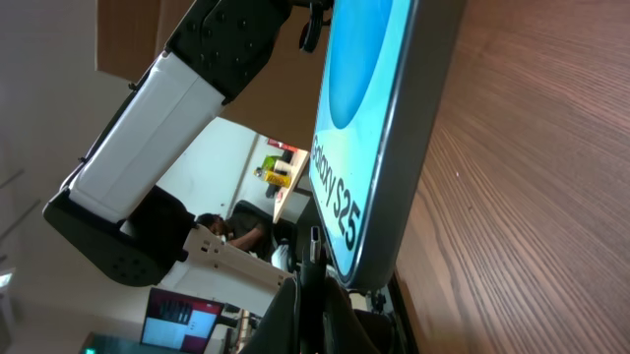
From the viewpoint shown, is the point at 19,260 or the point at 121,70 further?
the point at 19,260

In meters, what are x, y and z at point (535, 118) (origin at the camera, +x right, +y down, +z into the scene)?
(0.272, -0.070, 0.383)

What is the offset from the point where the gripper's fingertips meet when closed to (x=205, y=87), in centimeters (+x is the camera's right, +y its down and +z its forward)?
(-8.0, -10.2, 14.6)

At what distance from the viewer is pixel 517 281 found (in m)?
0.34

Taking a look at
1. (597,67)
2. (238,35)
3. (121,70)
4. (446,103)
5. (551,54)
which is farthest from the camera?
(121,70)

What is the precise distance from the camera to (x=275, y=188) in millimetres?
2693

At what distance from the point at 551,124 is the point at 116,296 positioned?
154.79 inches

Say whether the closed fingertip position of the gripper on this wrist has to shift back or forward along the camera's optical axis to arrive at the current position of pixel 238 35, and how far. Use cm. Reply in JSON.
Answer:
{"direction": "forward", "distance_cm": 12.1}

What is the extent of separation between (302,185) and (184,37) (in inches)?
102.92

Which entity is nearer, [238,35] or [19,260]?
[238,35]

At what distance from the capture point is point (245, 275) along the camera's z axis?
383mm

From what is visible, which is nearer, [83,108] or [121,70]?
[121,70]

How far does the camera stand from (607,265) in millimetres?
269

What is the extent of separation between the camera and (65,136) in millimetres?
2467

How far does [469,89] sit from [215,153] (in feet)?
8.49

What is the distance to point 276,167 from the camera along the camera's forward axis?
8.082 ft

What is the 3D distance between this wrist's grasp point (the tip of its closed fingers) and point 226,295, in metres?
0.32

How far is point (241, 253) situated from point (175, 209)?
96 millimetres

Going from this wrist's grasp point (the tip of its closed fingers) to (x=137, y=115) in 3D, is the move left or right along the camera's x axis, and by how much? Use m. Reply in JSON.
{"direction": "left", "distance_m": 0.141}

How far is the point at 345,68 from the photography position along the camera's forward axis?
0.08 meters

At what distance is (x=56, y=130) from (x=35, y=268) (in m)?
1.60

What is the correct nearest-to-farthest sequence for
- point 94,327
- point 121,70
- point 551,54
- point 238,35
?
point 238,35, point 551,54, point 121,70, point 94,327

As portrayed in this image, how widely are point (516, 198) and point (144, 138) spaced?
401 millimetres

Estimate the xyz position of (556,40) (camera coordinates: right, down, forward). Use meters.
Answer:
(0.304, -0.168, 0.392)

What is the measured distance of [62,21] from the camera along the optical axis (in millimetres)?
2097

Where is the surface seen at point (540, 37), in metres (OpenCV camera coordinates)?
(0.303, -0.183, 0.417)

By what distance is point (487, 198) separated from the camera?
1.365 ft
